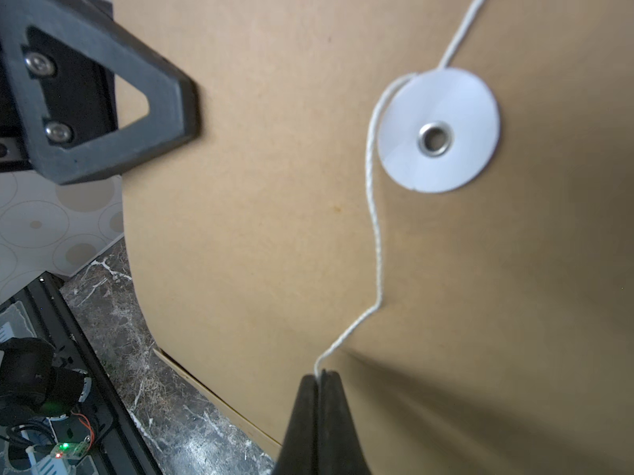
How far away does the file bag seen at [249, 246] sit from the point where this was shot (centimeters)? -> Approximately 10.1 centimeters
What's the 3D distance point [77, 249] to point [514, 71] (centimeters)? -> Approximately 85.6 centimeters
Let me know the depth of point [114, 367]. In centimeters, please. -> Approximately 47.9 centimeters
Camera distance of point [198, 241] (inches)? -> Approximately 4.5 inches
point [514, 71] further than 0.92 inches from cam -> Yes
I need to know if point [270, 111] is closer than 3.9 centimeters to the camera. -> No
